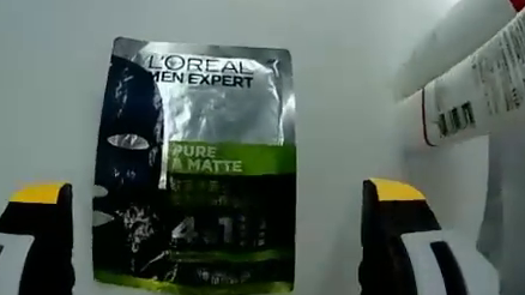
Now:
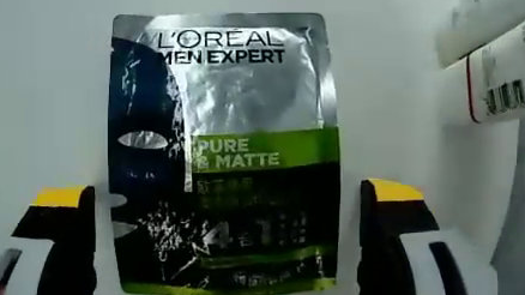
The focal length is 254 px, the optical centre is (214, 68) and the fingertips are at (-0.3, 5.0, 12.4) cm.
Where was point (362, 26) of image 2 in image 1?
[326, 62]
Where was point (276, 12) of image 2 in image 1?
[248, 46]
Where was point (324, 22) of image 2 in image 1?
[290, 56]
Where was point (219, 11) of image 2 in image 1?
[203, 42]
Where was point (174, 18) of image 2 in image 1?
[164, 45]
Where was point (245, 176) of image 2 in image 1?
[212, 179]
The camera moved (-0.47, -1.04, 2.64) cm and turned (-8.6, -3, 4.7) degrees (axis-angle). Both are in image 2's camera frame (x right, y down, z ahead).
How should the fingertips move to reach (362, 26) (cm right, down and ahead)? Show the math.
Match in image 1: (326, 62)
Lens distortion: too large to triangulate
Estimated depth ≈ 13.7 cm
Right of the camera ≈ 9.2 cm
Down from the camera ≈ -2.6 cm
From the fingertips = (right, down, depth) - fingertips = (9.2, -2.6, 13.7) - (-0.3, 5.0, 12.4) = (9.5, -7.6, 1.3) cm
Between the fingers? no
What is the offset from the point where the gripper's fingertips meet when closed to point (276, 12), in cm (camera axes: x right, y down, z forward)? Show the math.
Match in image 1: (248, 46)
Lens distortion: too large to triangulate
Estimated depth ≈ 13.8 cm
Right of the camera ≈ 3.5 cm
Down from the camera ≈ -3.2 cm
From the fingertips = (right, down, depth) - fingertips = (3.5, -3.2, 13.8) - (-0.3, 5.0, 12.4) = (3.8, -8.2, 1.4) cm
Between the fingers? no
